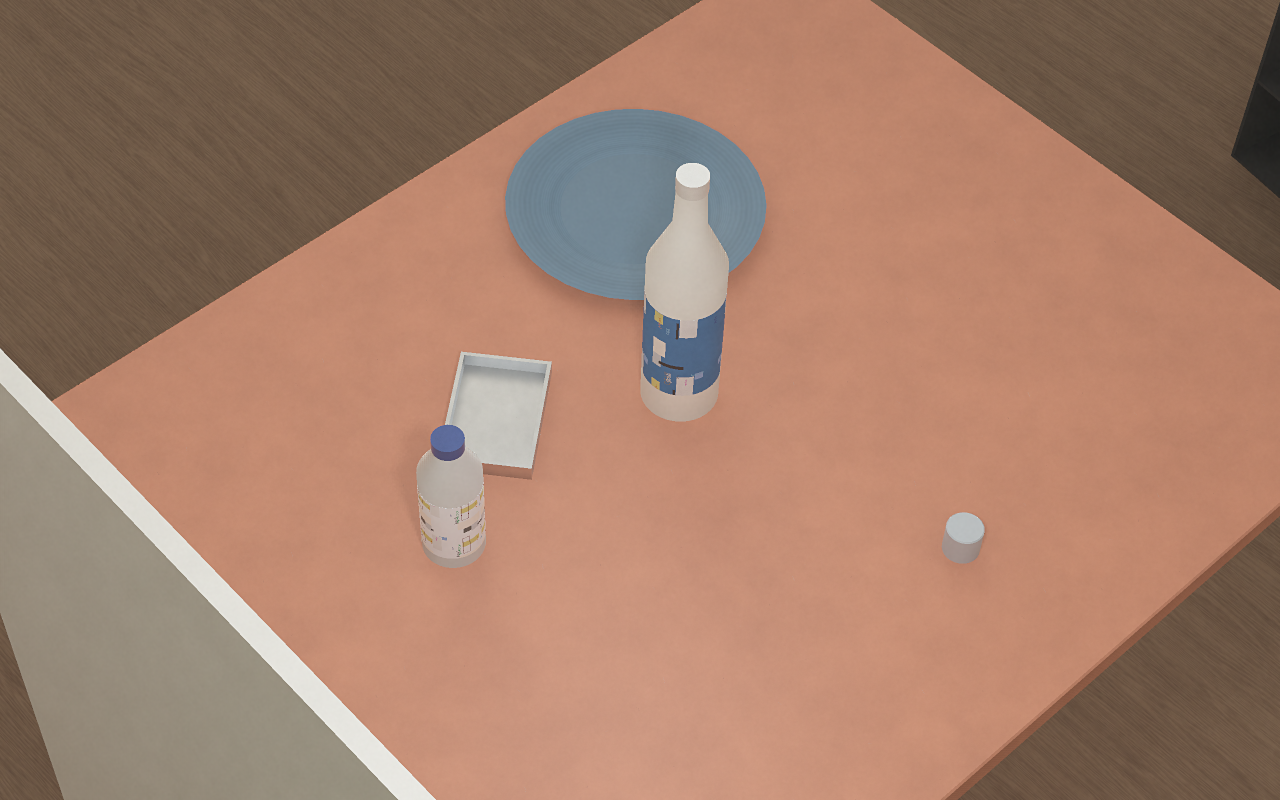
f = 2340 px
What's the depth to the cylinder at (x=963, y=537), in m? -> about 2.13 m
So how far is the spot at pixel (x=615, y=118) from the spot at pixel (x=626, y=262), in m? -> about 0.20 m
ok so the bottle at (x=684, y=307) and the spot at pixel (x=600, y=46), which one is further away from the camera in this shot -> the spot at pixel (x=600, y=46)
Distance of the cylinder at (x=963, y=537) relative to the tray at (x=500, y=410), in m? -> about 0.46 m
